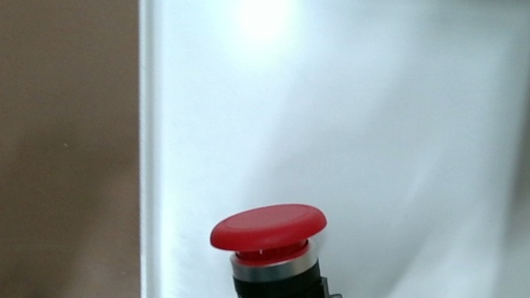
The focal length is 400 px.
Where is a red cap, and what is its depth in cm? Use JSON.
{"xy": [267, 235], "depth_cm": 13.1}
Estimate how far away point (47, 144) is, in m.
0.311
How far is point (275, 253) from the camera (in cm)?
13.3
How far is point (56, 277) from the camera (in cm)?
33.5
